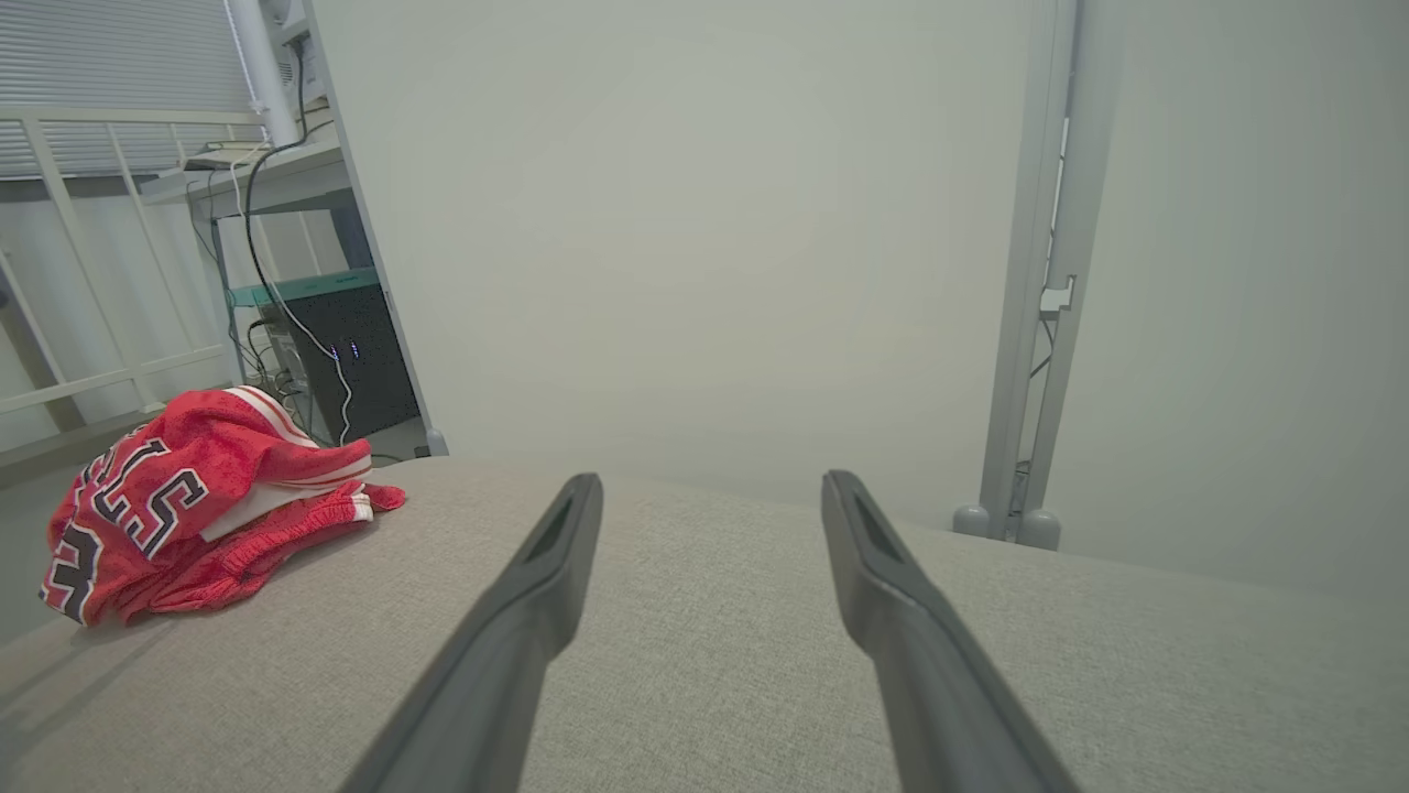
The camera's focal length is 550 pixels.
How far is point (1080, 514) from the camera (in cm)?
59.1
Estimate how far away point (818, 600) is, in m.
0.308
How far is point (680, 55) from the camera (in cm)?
59.8
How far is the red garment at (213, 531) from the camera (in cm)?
35.6
